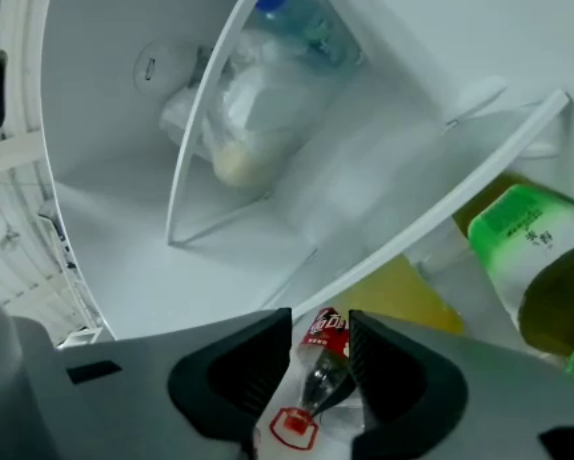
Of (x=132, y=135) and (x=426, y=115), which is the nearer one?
(x=426, y=115)

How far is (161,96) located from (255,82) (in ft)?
0.749

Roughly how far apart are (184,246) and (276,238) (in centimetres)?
19.7

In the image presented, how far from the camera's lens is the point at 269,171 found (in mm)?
418

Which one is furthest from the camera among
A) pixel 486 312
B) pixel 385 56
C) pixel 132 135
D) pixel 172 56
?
pixel 132 135

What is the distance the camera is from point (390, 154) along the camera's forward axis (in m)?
0.320

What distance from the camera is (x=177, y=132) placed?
32.6cm

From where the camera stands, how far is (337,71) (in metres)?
0.262

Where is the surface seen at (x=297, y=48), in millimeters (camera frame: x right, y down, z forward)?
(6, -213, 184)

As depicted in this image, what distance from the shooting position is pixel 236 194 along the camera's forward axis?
1.565 ft

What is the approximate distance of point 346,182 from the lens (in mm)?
393

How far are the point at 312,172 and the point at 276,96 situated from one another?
0.216 meters

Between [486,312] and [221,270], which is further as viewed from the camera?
[221,270]

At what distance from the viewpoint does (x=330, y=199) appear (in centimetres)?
43.1

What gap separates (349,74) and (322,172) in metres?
0.206

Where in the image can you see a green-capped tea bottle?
(557, 278)

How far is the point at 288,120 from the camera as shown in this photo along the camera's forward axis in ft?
0.990

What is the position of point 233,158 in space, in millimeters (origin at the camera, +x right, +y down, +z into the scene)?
(-91, -118, 322)

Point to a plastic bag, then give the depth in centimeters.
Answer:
[244, 118], 23.4 centimeters
